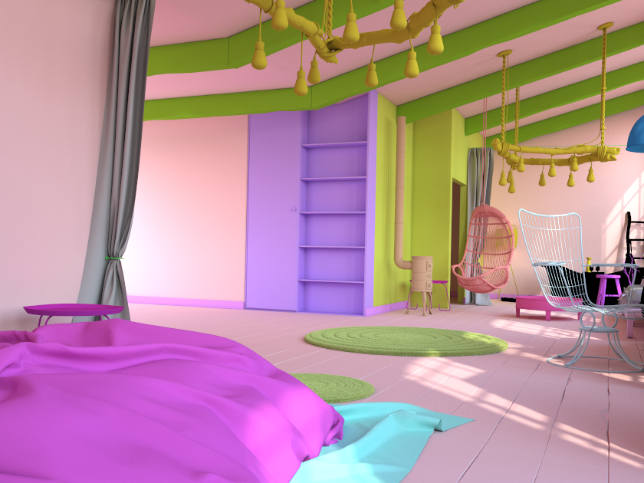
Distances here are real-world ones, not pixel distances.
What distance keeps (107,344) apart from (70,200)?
84.3 inches

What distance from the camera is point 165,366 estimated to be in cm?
250

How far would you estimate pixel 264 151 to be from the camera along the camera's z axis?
969 cm

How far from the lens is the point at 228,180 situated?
994cm

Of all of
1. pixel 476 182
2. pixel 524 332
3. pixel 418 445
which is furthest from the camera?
pixel 476 182

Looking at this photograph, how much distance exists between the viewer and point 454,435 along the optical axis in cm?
311

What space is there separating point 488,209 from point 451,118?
1722mm

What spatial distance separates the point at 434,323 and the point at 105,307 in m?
4.88

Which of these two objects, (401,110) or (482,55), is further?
(401,110)

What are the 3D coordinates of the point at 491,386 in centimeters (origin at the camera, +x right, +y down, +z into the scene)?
(108, 92, 431)

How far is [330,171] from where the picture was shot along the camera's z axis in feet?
31.4

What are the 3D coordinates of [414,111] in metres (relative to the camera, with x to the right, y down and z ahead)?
(1.37, -1.93, 10.15)

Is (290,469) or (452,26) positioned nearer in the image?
(290,469)

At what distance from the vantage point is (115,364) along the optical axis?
8.22ft

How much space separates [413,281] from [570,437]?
6417 millimetres

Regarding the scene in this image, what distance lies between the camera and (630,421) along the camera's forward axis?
3.47m

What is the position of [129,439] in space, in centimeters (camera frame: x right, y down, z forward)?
(-54, 56, 189)

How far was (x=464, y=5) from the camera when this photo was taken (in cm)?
724

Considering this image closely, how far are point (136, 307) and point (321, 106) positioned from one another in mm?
3953

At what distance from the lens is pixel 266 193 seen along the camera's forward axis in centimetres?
967

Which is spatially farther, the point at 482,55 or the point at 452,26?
the point at 482,55

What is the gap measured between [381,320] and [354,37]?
500cm

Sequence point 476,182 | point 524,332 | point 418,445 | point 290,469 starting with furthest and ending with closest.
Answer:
point 476,182 > point 524,332 > point 418,445 > point 290,469
